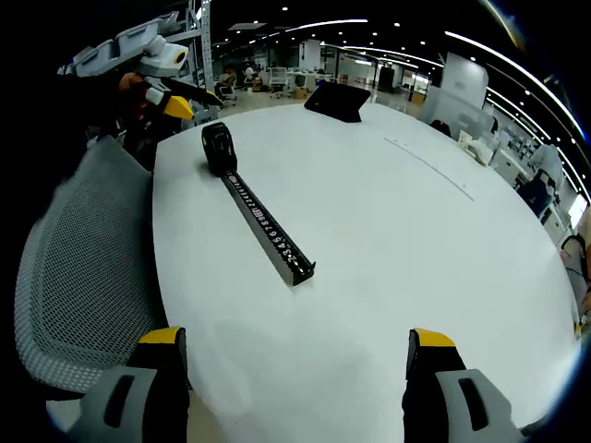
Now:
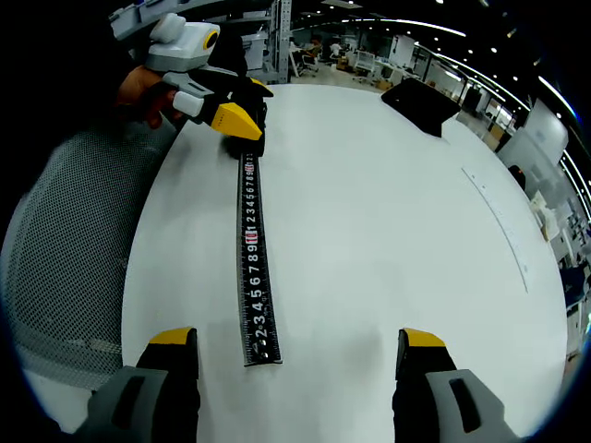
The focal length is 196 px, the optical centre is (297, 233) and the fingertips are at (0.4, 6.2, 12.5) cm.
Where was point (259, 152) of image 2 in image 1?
[233, 167]
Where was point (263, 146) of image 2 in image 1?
[236, 162]
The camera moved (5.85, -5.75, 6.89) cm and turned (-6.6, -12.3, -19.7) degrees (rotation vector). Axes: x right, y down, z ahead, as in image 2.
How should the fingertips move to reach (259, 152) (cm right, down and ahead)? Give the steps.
Same point in image 1: (233, 167)
Lens distortion: small
With the camera's turn undone = (233, 167) rotated by (6.6, 12.3, 19.7) degrees = (304, 133)
Shift in x = 304 − 259 = 45 px
Pixels from centre = 304 − 297 = 7 px
Depth = (focal length × move right − pixels from centre × move ahead) ÷ shift = (196 × 5.85 − 7 × 6.89) ÷ 45 = (1146.6 − 48.23) ÷ 45 = 1098.37 ÷ 45 = 24.4 cm
Right of the camera ≈ -5.1 cm
Down from the camera ≈ -10.9 cm
From the fingertips = (right, down, depth) − fingertips = (-5.1, -10.9, 24.4) − (0.4, 6.2, 12.5) = (-5.5, -17.1, 11.9) cm
If I closed now, would that point be between the fingertips? no
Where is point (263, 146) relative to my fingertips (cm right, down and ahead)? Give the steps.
Same point in image 1: (236, 162)
Lens distortion: small
With the camera's turn undone = (236, 162) rotated by (6.6, 12.3, 19.7) degrees = (309, 128)
Shift in x = 309 − 263 = 46 px
Pixels from centre = 309 − 297 = 12 px
Depth = (focal length × move right − pixels from centre × move ahead) ÷ shift = (196 × 5.85 − 12 × 6.89) ÷ 46 = (1146.6 − 82.68) ÷ 46 = 1063.92 ÷ 46 = 23.1 cm
Right of the camera ≈ -4.3 cm
Down from the camera ≈ -11.2 cm
From the fingertips = (right, down, depth) − fingertips = (-4.3, -11.2, 23.1) − (0.4, 6.2, 12.5) = (-4.7, -17.4, 10.6) cm
If I closed now, would that point be between the fingertips? no
